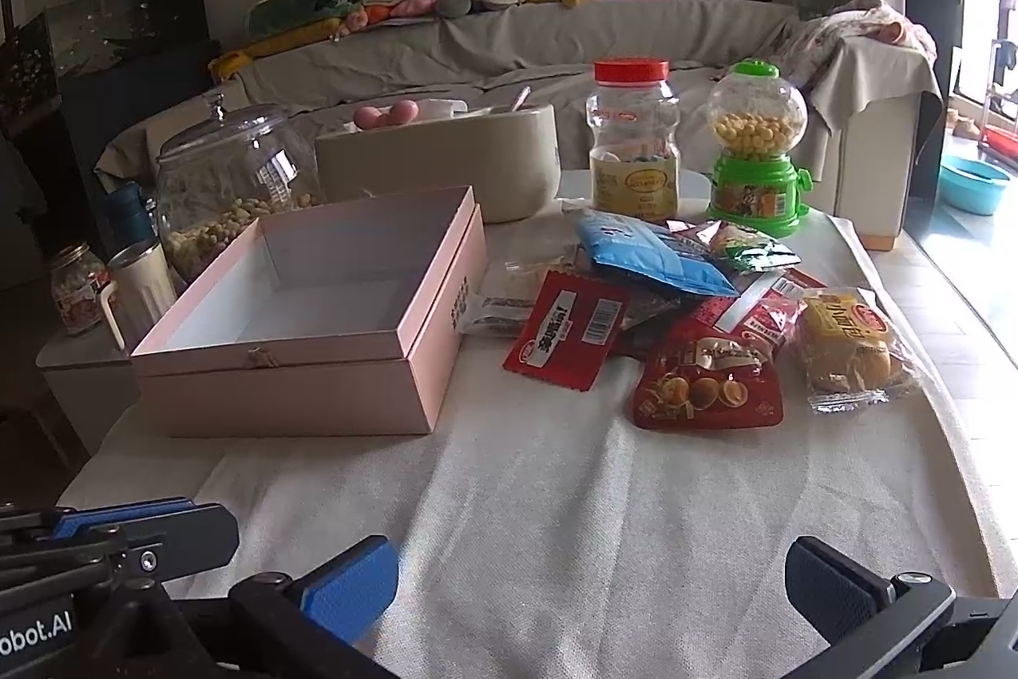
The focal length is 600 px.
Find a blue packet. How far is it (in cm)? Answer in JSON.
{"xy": [650, 255], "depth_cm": 35.0}
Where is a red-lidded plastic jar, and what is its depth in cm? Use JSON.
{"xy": [634, 139], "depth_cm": 46.9}
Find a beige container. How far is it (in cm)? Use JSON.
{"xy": [454, 163], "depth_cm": 49.0}
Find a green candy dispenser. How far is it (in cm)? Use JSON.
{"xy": [758, 151], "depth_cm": 45.3}
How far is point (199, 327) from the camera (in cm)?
36.0
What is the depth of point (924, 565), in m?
0.227
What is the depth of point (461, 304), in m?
0.384
